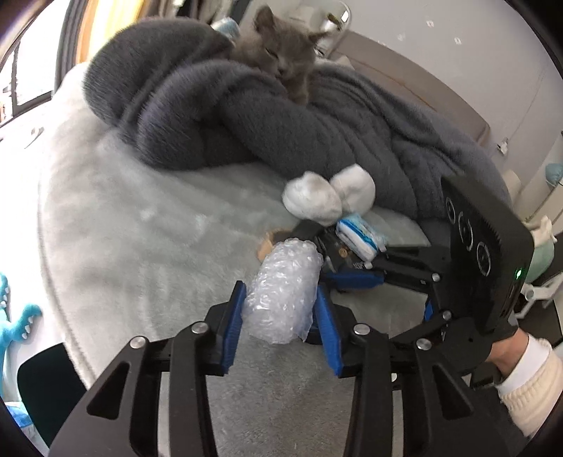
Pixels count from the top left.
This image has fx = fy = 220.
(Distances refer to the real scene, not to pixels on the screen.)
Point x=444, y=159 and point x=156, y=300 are 46 cm apart.
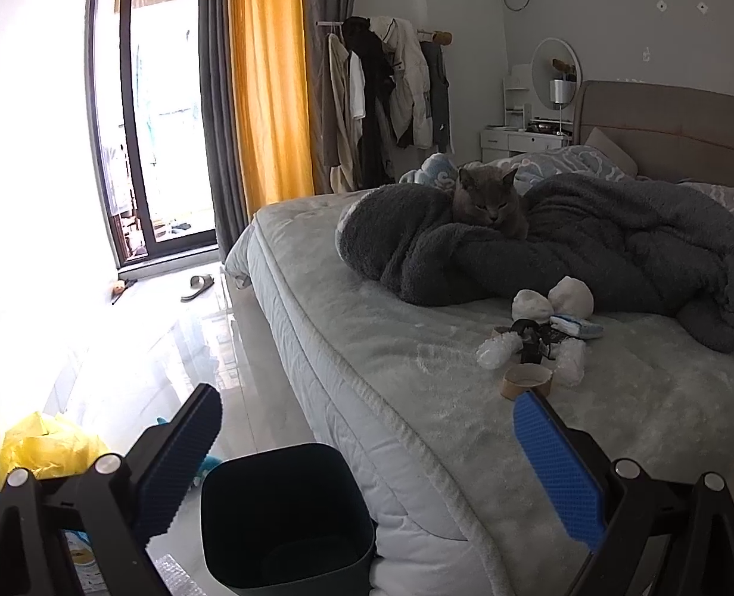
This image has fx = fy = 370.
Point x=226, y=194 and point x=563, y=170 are 172 cm apart.
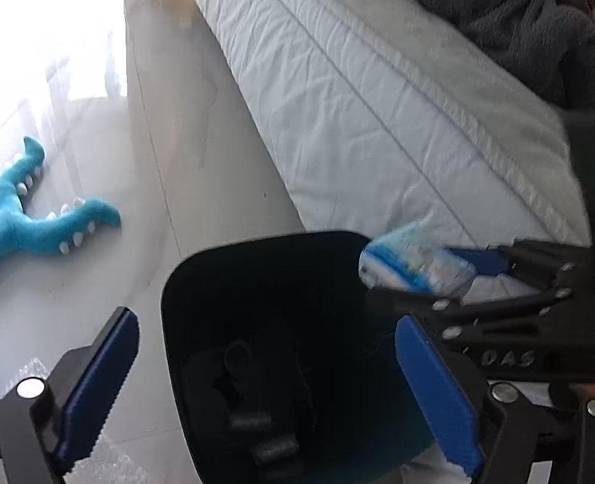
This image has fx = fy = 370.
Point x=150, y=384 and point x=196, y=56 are 83 cm apart.
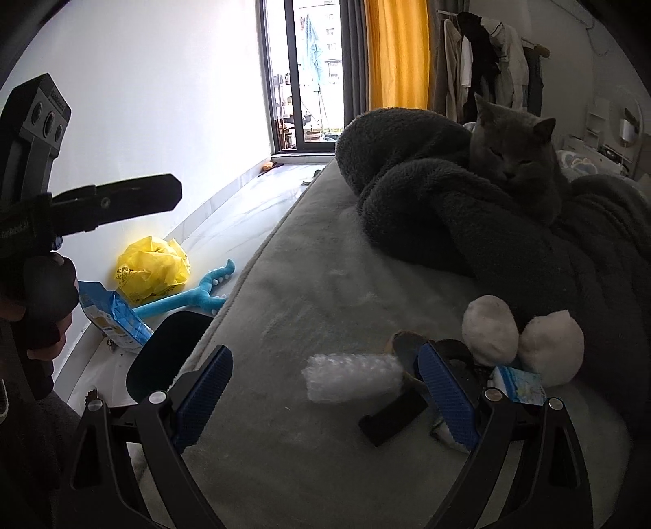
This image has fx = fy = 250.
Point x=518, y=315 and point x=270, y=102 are 235 cm apart.
